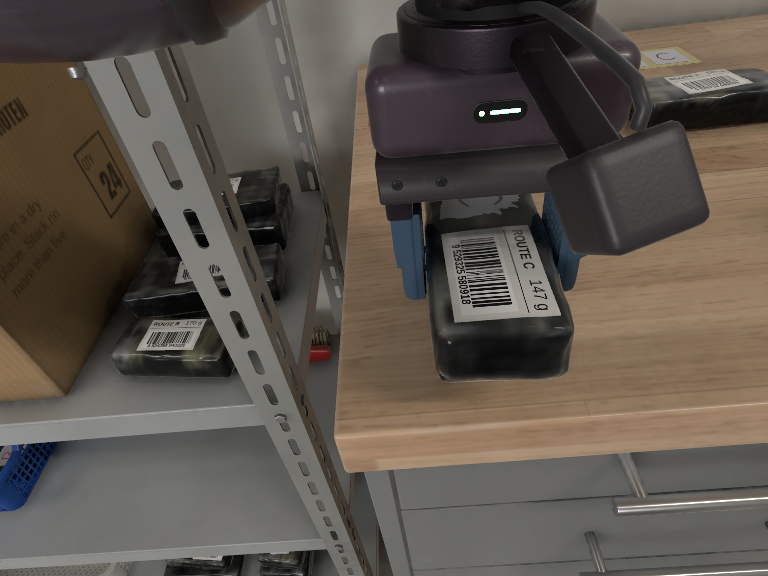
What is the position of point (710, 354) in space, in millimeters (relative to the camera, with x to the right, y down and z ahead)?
(182, 37, 269)

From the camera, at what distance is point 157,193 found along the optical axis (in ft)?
1.007

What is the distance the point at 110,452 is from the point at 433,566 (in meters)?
0.618

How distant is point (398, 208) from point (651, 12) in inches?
27.49

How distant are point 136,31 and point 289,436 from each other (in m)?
0.433

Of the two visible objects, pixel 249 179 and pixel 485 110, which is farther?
pixel 249 179

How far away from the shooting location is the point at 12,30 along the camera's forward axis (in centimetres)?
11.8

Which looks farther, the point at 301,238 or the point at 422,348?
the point at 301,238

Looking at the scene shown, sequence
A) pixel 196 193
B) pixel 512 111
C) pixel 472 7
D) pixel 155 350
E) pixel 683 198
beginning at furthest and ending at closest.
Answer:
pixel 155 350 > pixel 196 193 > pixel 512 111 > pixel 472 7 > pixel 683 198

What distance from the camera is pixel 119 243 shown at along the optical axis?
2.008 ft

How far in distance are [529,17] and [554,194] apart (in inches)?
2.64

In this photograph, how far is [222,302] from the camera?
14.61 inches

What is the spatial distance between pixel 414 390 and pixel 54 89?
0.526 m

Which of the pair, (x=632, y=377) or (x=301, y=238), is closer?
(x=632, y=377)

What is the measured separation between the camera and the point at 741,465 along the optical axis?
0.366 m

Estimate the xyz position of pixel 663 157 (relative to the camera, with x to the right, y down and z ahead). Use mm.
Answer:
(59, -28, 102)

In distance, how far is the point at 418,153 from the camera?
7.33 inches

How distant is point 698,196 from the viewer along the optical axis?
0.339 ft

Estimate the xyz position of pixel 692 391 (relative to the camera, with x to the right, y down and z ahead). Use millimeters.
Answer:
(162, 54, 253)

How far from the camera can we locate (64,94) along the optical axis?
21.18 inches

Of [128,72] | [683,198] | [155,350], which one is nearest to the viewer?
[683,198]

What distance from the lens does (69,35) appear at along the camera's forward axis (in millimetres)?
123

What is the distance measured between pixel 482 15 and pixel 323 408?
768 mm
